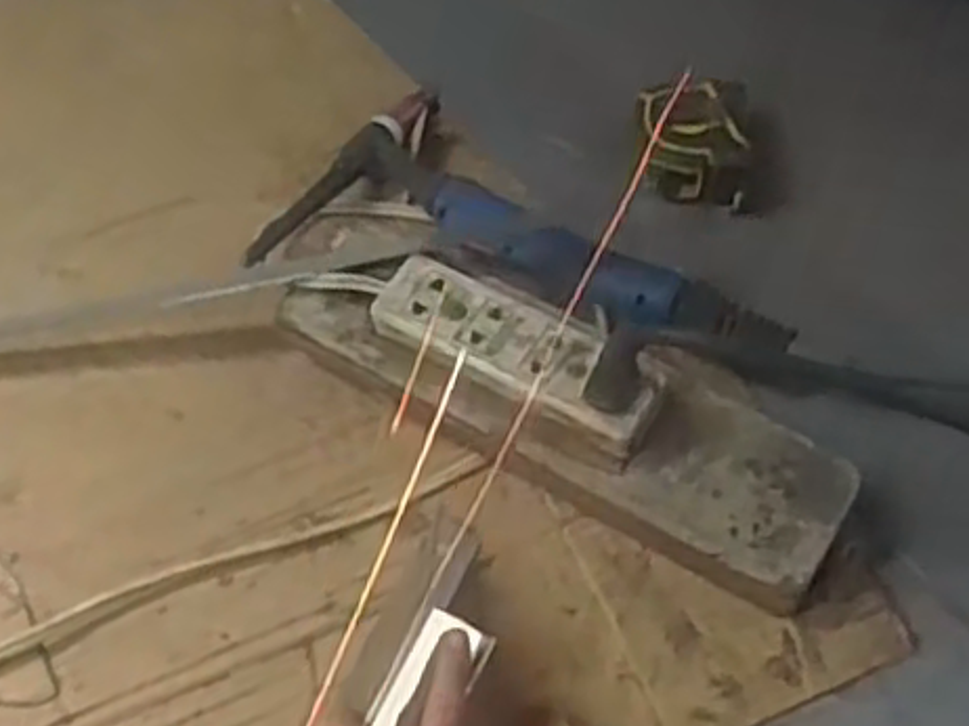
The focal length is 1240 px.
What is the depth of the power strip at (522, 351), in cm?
60.3
